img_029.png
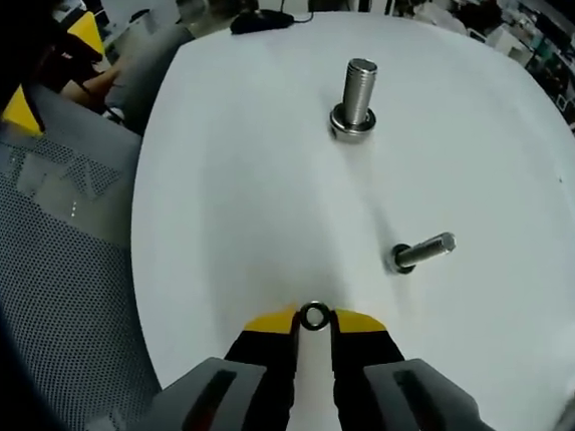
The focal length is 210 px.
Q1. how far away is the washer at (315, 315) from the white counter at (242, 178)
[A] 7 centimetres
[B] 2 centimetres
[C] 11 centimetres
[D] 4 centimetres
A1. C

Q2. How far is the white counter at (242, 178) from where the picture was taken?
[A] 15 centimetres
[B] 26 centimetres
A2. A

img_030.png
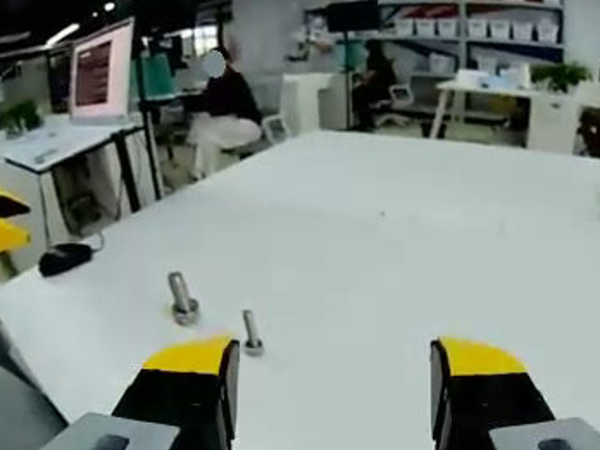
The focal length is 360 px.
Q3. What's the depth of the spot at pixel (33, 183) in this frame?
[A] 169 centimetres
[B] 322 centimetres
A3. A

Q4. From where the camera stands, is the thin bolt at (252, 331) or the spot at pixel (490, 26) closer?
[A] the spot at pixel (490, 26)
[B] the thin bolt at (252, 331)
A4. B

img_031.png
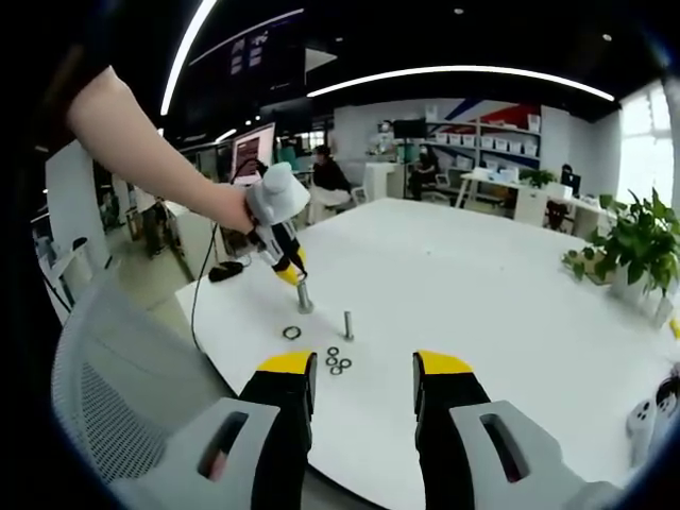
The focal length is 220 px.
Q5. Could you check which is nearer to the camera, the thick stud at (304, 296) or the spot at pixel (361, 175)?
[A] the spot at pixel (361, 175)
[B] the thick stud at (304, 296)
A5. B

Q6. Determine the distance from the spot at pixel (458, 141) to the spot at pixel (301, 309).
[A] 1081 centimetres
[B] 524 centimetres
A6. B

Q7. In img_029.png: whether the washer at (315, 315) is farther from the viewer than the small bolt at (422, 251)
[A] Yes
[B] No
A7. A

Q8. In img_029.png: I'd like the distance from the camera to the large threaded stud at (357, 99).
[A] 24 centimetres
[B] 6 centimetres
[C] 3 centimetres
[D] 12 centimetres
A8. D

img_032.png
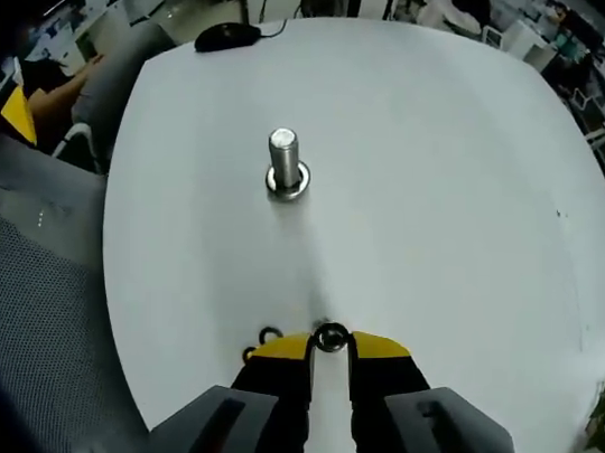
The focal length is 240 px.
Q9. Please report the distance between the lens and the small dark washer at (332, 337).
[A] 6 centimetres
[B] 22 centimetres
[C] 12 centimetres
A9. C

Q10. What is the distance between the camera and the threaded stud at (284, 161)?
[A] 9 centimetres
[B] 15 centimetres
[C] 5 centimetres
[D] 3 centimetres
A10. B

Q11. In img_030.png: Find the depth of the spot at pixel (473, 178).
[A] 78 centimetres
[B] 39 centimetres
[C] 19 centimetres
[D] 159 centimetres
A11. A

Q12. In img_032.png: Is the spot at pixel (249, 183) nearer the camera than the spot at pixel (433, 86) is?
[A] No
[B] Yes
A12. B

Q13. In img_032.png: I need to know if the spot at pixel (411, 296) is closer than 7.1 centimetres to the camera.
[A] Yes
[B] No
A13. B

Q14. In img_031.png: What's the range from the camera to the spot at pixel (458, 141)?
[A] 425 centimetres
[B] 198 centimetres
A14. A

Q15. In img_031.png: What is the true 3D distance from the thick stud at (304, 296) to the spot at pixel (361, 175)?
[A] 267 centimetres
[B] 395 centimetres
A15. A

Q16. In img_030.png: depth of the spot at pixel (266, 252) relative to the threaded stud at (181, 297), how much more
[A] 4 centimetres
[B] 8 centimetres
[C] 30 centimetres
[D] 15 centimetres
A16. D

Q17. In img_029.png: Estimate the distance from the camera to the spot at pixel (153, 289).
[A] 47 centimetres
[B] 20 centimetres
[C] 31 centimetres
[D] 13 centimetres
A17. D

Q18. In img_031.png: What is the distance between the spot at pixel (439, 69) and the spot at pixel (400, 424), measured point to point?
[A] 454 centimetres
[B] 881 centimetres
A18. A

